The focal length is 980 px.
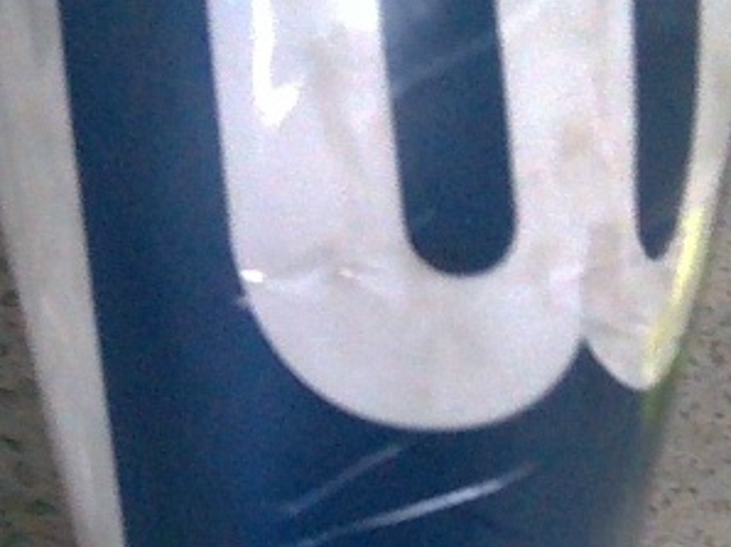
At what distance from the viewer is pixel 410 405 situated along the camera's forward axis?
2.17 inches

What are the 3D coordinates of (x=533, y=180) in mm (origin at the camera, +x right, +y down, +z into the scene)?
(9, -5, 56)

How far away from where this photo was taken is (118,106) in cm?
5.2

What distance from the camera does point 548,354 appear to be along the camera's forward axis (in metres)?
0.058

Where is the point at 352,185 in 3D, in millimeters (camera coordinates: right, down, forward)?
(-1, -5, 53)

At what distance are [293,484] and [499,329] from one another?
15mm

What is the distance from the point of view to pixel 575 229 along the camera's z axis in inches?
2.27

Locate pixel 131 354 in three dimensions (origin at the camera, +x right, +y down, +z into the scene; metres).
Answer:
(-0.013, 0.005, 0.055)

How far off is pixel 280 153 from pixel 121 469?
0.070 feet

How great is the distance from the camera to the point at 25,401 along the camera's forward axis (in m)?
0.108

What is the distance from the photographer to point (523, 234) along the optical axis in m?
0.056

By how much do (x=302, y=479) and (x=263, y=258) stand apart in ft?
0.042

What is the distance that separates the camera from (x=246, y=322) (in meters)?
0.053

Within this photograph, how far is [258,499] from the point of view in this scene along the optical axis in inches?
2.16

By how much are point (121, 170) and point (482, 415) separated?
0.024 m

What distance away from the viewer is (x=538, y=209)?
5.6cm
